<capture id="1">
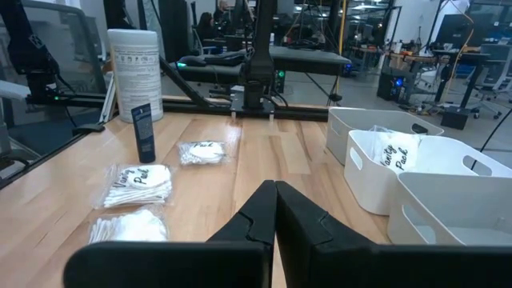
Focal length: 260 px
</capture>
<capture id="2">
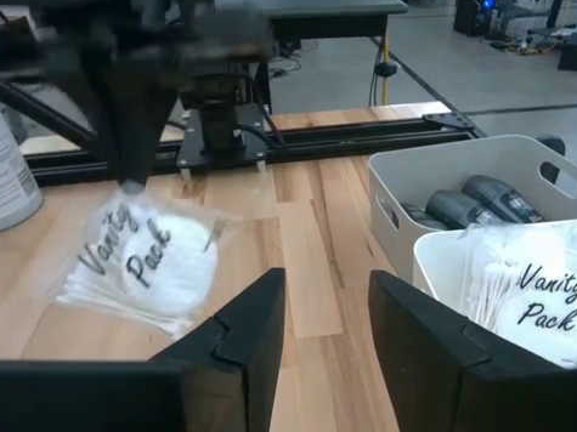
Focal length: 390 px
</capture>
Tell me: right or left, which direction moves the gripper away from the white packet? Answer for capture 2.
left
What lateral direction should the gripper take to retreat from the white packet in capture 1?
right
